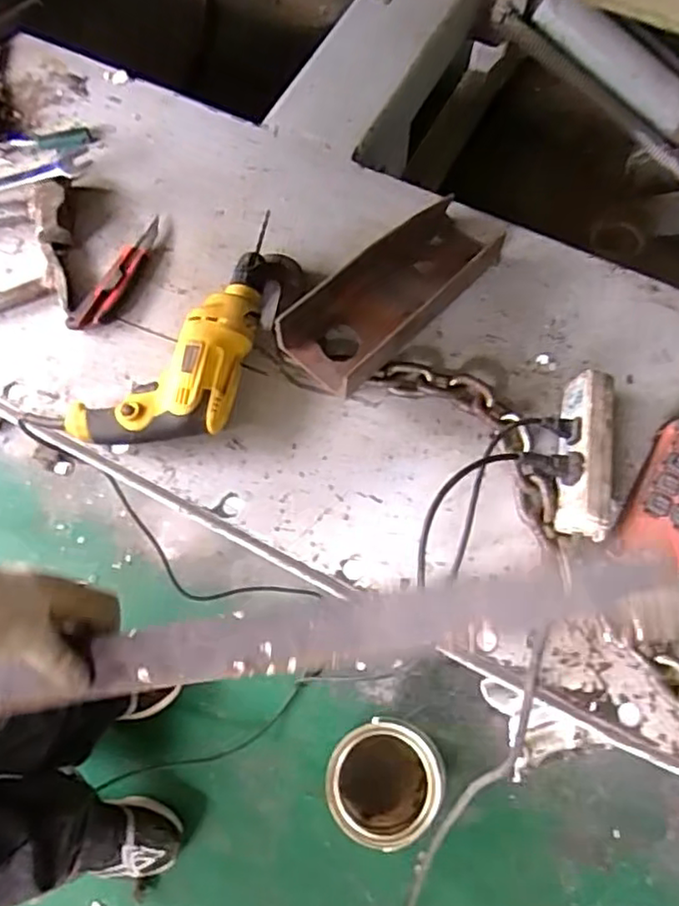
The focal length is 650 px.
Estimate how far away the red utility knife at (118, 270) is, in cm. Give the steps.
Opposite edges: (159, 219), (70, 329)
True span parallel to the image plane ≈ 17.3 cm
Span in pixels = √((159 − 70)² + (329 − 219)²) = 141 px
Distance = focal length × true span ÷ span in pixels = 650 × 17.3 ÷ 141 = 79.8 cm
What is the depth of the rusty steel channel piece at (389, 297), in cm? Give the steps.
Opposite edges: (325, 389), (502, 234)
True span parallel to the image plane ≈ 26.9 cm
Span in pixels = √((502 − 325)² + (389 − 234)²) = 235 px
Distance = focal length × true span ÷ span in pixels = 650 × 26.9 ÷ 235 = 74.4 cm
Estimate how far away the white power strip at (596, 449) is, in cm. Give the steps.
Opposite edges: (591, 369), (582, 537)
True span parallel to the image plane ≈ 17.3 cm
Span in pixels = √((591 − 582)² + (537 − 369)²) = 168 px
Distance = focal length × true span ÷ span in pixels = 650 × 17.3 ÷ 168 = 66.9 cm
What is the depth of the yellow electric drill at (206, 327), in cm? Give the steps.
Opposite edges: (62, 422), (270, 216)
True span parallel to the image plane ≈ 32.8 cm
Span in pixels = √((270 − 62)² + (422 − 216)²) = 293 px
Distance = focal length × true span ÷ span in pixels = 650 × 32.8 ÷ 293 = 72.8 cm
